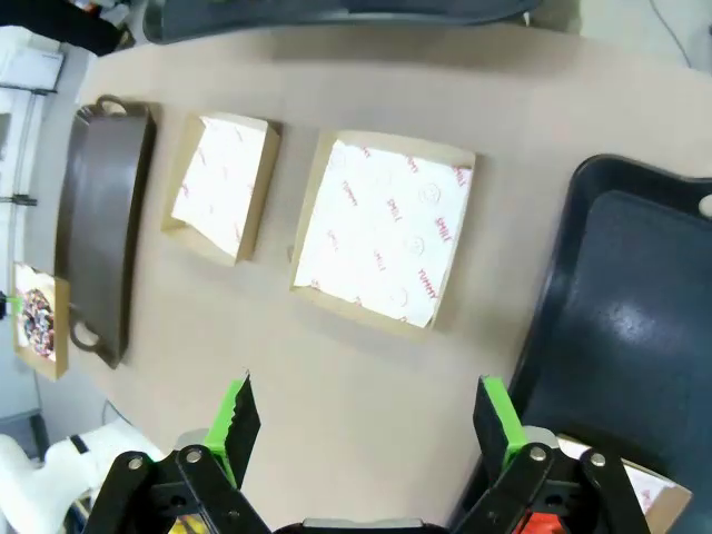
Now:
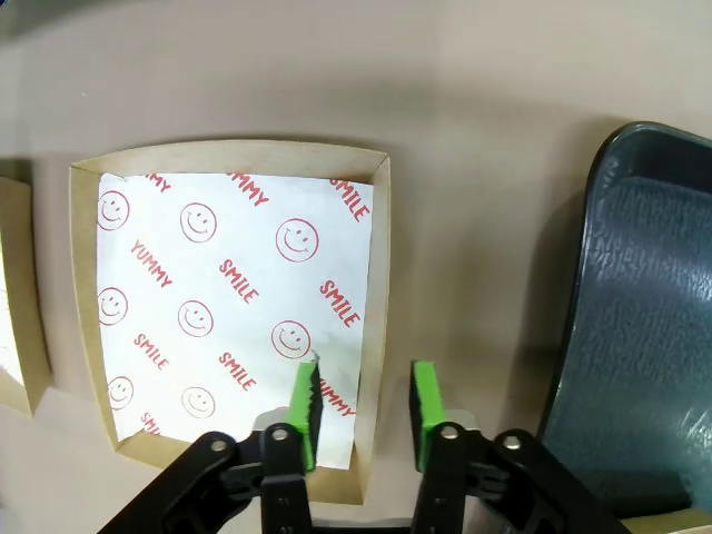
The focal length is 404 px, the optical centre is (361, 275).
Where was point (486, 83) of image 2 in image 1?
[536, 131]
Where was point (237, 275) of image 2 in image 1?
[394, 207]
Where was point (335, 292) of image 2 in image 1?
[442, 223]
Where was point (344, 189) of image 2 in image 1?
[457, 172]
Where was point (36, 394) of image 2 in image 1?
[241, 256]
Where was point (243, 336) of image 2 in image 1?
[388, 240]
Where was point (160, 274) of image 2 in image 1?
[353, 200]
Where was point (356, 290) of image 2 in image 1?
[453, 224]
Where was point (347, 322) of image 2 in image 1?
[445, 240]
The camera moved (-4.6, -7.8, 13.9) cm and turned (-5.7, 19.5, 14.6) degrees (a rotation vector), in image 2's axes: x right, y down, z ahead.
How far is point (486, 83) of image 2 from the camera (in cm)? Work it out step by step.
Same point in image 1: (536, 131)
Lens distortion: too large to triangulate
Estimated depth: about 13.9 cm
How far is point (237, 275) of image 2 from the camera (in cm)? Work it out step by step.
Same point in image 1: (394, 207)
Lens distortion: small
With the camera's turn undone = (394, 207) rotated by (5.7, -19.5, -14.6) degrees = (229, 173)
Disparity in y = 173 - 275 = -102 px
Pixels from centre = 173 - 275 = -102 px
Depth = (focal length * move down - pixels from centre * move ahead) / disparity = (404 * (-7.8) - (-102) * 13.9) / (-102) = (-3151.2 - (-1417.8)) / (-102) = -1733.4 / (-102) = 17.0 cm
